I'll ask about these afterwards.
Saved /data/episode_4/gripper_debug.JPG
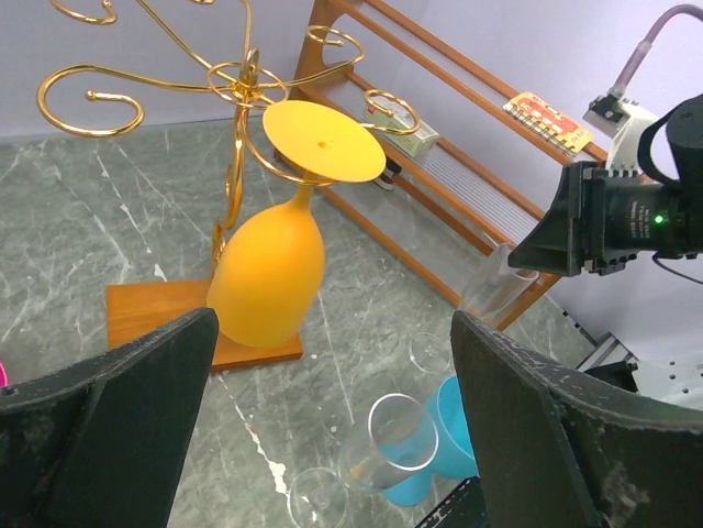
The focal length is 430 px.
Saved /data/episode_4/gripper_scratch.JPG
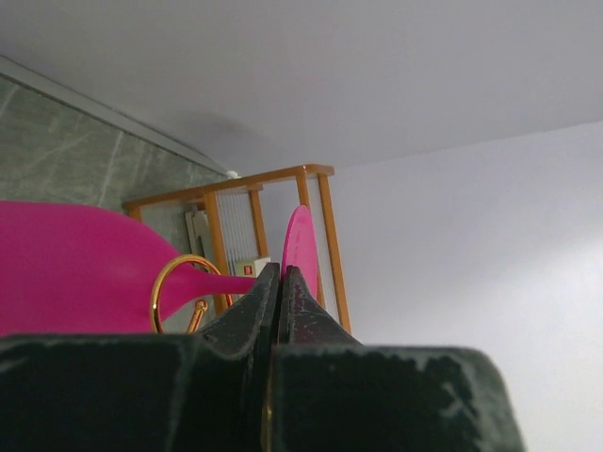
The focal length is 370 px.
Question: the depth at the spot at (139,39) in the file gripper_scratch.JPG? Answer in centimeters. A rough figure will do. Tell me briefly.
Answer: It's roughly 41 cm from the lens.

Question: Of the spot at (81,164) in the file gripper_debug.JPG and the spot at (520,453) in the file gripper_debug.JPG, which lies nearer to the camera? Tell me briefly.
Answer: The spot at (520,453) in the file gripper_debug.JPG is closest.

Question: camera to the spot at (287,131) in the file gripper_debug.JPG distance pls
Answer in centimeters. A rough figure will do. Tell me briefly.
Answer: I'd estimate 24 cm.

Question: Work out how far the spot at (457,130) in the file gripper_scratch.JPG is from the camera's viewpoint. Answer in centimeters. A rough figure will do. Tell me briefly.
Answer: I'd say 67 cm.

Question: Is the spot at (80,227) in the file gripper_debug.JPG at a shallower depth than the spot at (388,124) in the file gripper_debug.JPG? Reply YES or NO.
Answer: YES

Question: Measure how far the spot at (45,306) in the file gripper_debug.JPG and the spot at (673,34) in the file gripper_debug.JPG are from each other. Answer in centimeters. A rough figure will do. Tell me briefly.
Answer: Roughly 90 cm in a straight line.

